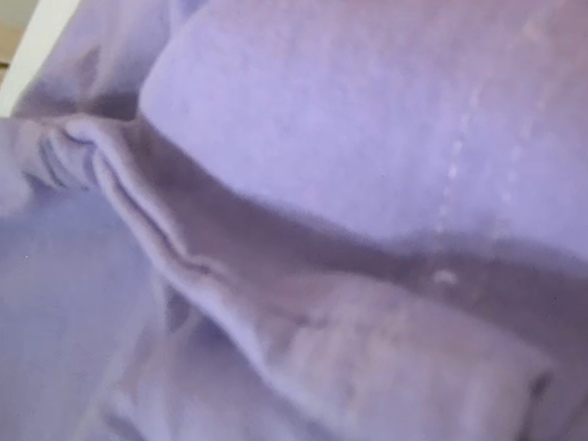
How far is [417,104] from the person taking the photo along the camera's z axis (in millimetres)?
63

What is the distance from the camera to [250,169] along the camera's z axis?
0.085 meters

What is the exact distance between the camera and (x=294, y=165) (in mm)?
79

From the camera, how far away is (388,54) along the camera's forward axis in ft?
0.216

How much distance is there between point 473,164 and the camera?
0.193ft

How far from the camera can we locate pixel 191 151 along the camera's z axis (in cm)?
9.4

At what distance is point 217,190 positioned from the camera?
0.298 feet

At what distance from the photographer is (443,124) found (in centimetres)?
6.1

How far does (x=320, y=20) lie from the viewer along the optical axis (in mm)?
73
